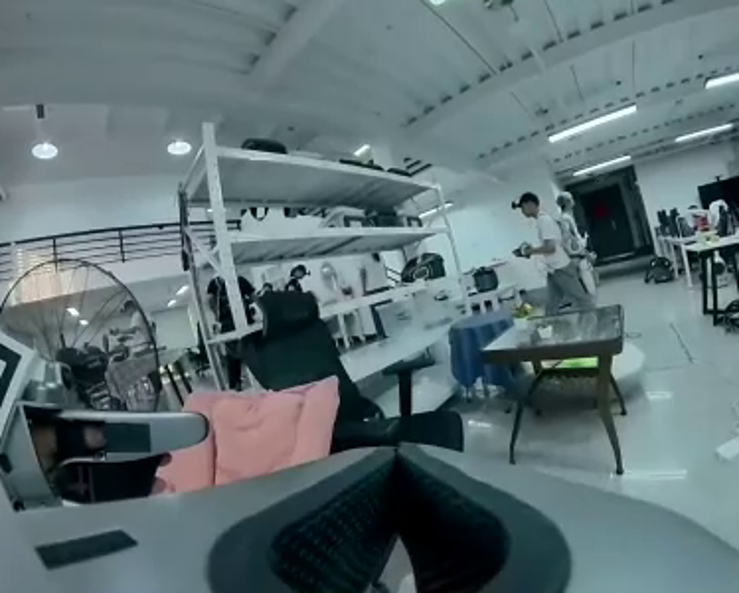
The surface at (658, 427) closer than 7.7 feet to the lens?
yes
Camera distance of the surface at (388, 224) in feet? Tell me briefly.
The depth is 7.7 feet.
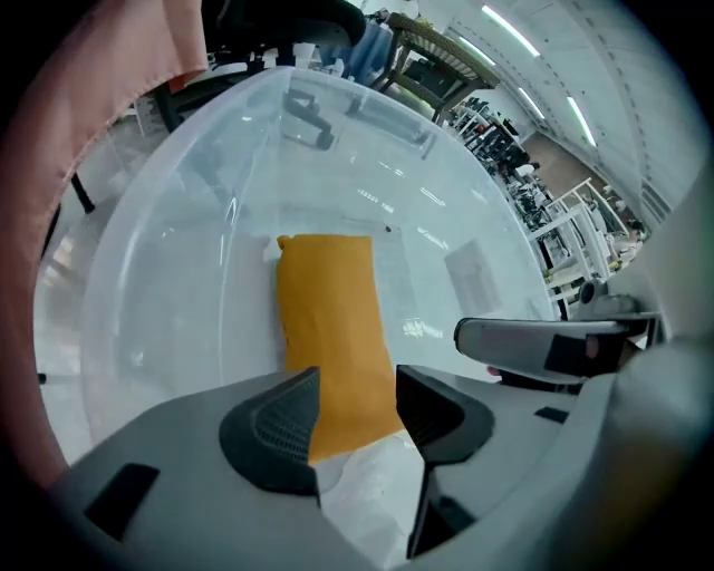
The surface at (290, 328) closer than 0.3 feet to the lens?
no
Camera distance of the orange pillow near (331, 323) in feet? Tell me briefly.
The depth is 0.7 feet.
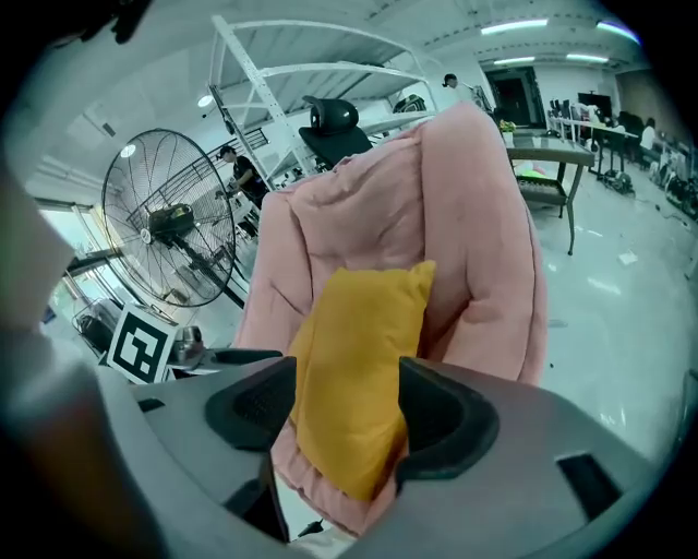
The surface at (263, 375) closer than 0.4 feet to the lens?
yes
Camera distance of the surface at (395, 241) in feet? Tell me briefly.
The depth is 1.1 feet.
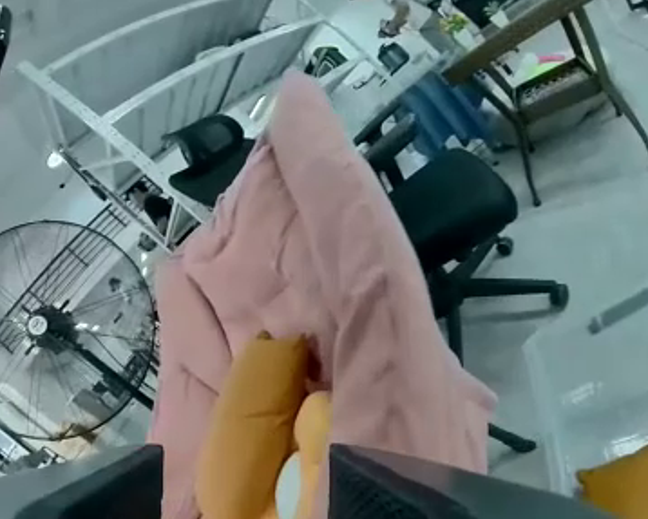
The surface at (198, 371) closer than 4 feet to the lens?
yes
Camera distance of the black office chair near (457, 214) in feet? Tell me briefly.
The depth is 2.0 feet.
